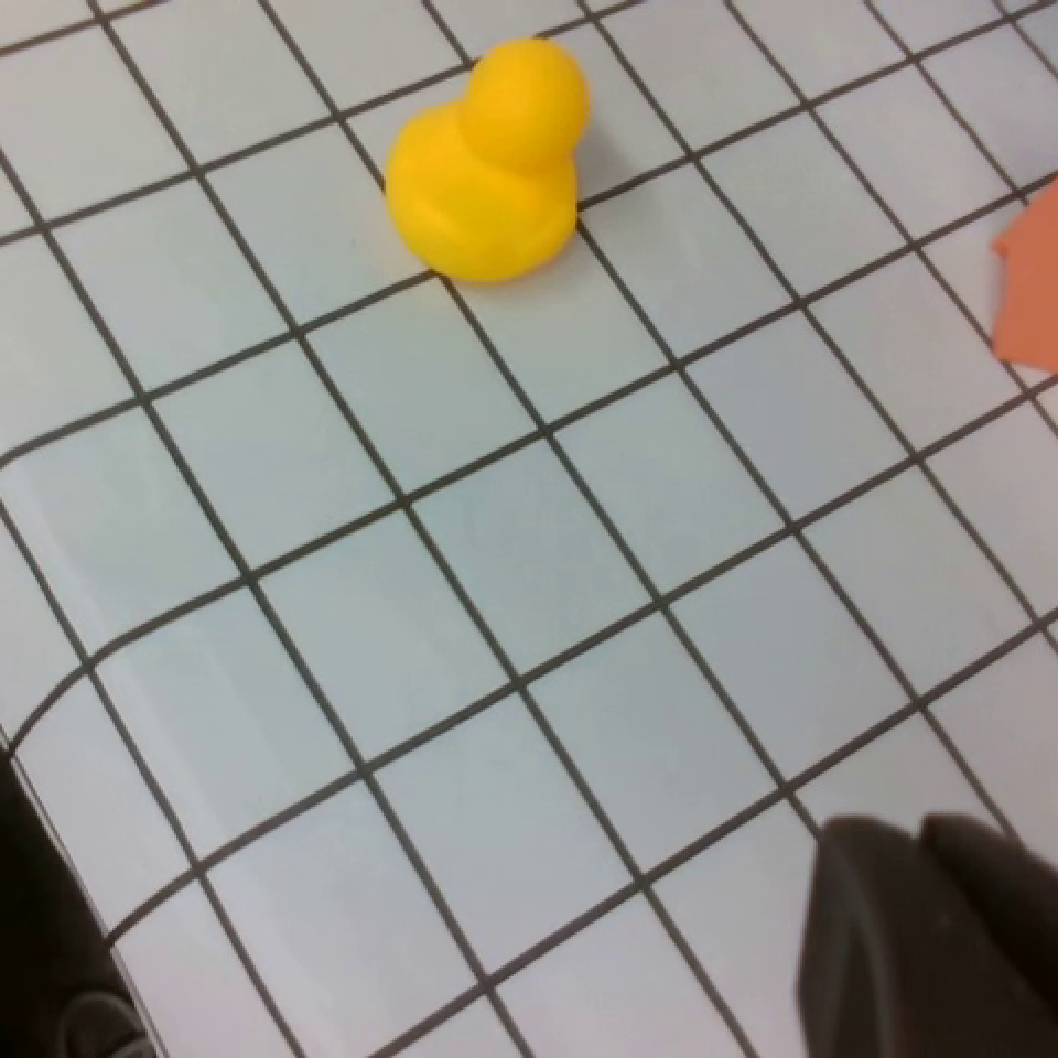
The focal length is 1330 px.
To pick up the duck, how wide is it across? Answer: 4.5 centimetres.
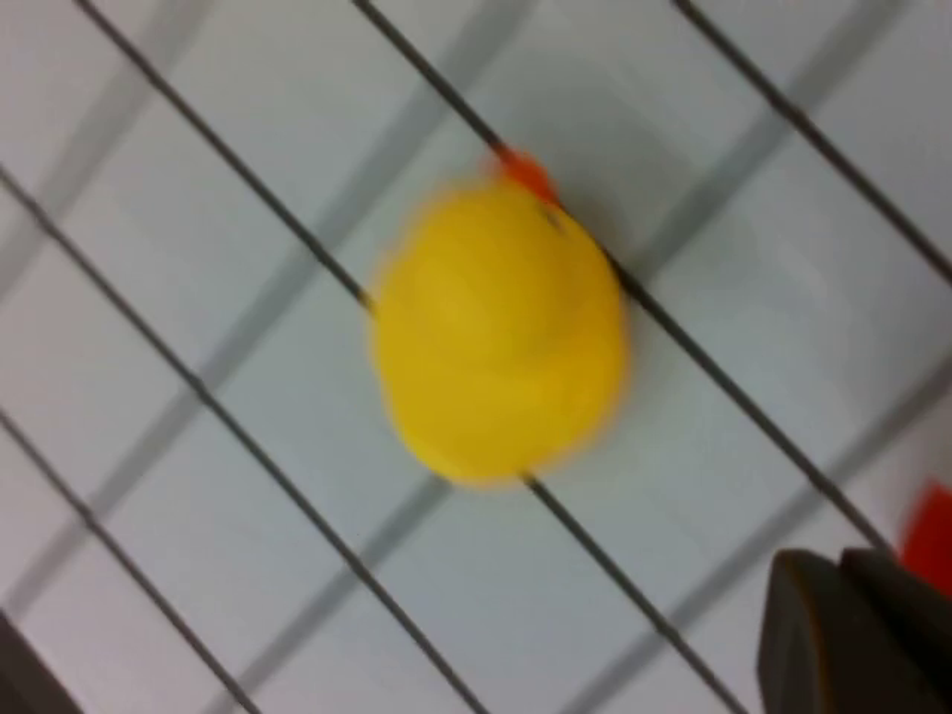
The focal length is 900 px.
To pick up the yellow rubber duck, how wide is it across? Answer: 4.8 centimetres.
